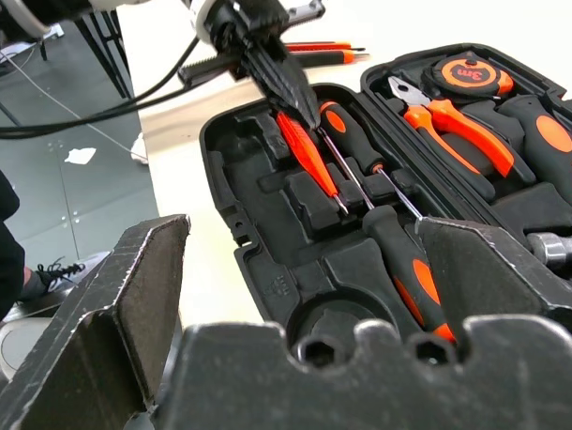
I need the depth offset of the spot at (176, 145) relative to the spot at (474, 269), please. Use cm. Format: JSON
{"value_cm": 26.1}
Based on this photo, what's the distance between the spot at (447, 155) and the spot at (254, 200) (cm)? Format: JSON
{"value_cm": 14.4}
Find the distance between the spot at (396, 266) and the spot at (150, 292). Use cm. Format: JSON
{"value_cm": 17.8}
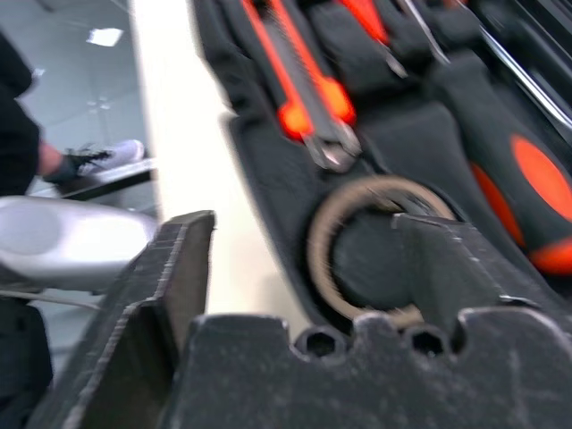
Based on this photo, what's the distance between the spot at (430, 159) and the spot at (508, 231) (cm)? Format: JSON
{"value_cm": 3.7}
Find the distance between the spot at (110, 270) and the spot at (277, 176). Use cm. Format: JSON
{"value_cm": 28.4}
